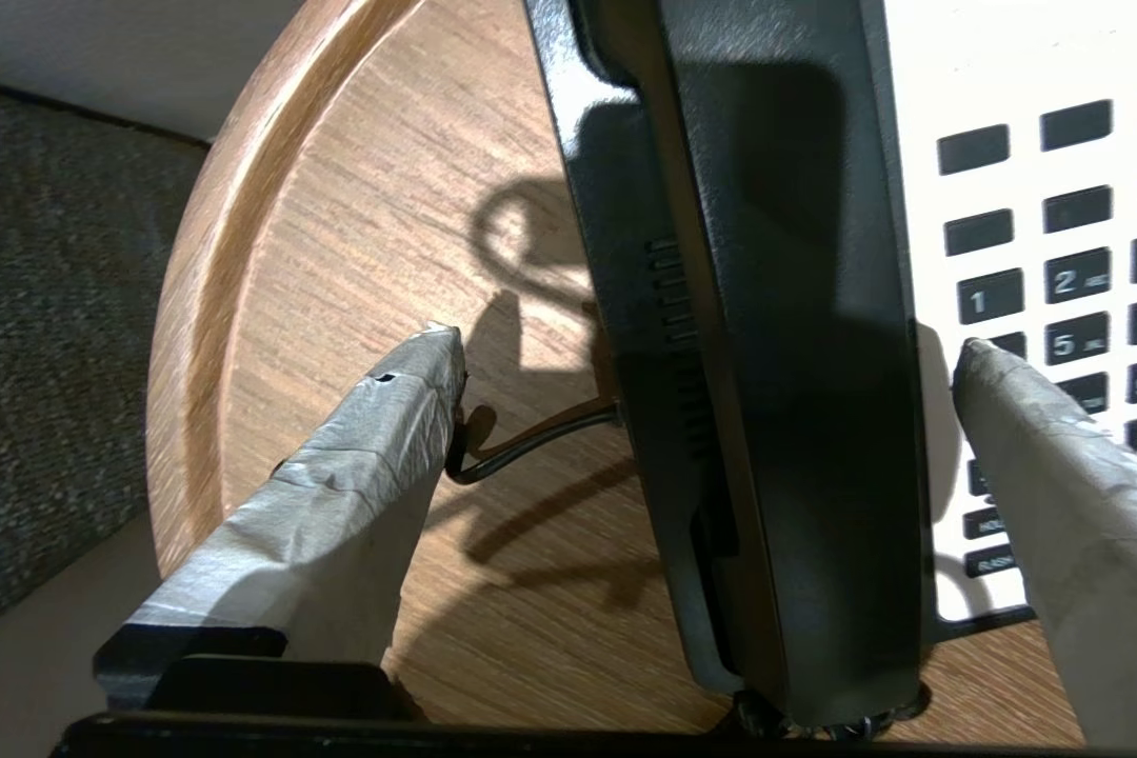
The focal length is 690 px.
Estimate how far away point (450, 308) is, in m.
0.192
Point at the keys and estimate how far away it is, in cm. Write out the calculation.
Location: (1085, 273)
Opposite edges: (1047, 282), (1108, 269)
Size in pixels = √((1108 - 1047)² + (282 - 269)²) = 62 px
Physical size ≈ 1.2 cm
Depth = focal length · physical size / size in pixels = 690 · 1.2 / 62 = 13.4 cm
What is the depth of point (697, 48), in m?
0.103
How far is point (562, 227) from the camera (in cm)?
19.0
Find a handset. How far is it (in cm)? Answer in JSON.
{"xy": [803, 368], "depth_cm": 12.3}
